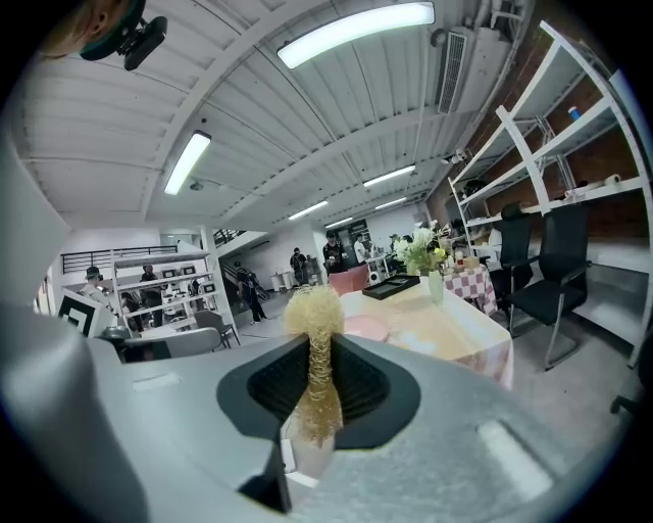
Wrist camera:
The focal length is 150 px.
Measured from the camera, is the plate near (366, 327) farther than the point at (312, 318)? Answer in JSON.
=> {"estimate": true}
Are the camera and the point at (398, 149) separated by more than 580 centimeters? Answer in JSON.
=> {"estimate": false}
